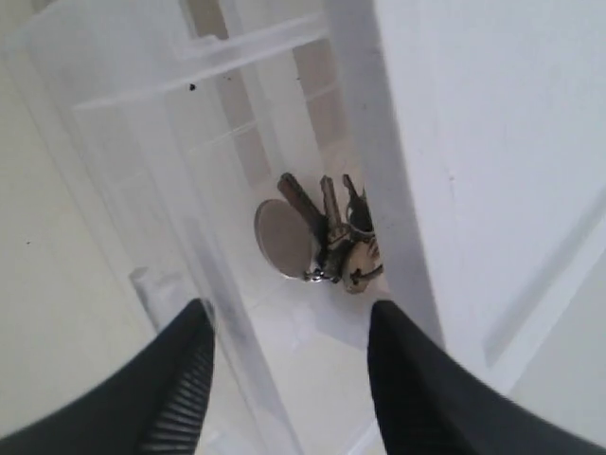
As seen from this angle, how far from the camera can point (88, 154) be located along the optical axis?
29.4 centimetres

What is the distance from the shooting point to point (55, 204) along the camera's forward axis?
0.283 meters

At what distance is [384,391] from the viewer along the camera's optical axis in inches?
3.74

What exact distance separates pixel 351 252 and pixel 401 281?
71 mm

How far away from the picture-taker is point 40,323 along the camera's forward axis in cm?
28.3

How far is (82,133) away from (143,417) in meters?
0.261

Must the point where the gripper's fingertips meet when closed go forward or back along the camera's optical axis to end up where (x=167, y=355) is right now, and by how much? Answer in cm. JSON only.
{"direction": "back", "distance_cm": 3.2}

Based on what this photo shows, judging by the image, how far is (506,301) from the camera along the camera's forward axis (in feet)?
0.610

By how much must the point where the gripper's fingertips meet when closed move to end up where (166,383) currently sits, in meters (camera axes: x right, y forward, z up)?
(-0.022, -0.040, 0.002)

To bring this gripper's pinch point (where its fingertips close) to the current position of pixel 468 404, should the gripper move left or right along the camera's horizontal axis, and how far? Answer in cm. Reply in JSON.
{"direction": "right", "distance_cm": 2.7}

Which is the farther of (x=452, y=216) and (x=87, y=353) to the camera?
(x=87, y=353)

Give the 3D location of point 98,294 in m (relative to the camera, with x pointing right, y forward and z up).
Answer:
(-0.132, 0.304, -0.056)

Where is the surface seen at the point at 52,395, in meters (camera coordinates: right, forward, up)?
(-0.153, 0.290, -0.115)

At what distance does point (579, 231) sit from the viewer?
0.757 ft

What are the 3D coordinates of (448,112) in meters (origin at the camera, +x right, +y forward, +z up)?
(0.047, 0.150, 0.031)

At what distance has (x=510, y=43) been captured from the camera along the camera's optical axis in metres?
0.173

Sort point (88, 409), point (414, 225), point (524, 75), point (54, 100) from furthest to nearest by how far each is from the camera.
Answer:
point (54, 100) > point (524, 75) > point (414, 225) > point (88, 409)

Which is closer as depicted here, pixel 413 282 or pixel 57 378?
pixel 413 282

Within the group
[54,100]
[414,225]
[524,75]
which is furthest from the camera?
[54,100]

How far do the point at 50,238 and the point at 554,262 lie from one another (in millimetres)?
275

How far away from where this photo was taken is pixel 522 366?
196 millimetres

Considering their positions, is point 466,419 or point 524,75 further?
point 524,75

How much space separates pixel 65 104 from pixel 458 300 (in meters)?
0.251

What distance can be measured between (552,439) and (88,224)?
289mm

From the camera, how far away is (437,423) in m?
0.069

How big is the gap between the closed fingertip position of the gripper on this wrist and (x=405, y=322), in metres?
0.029
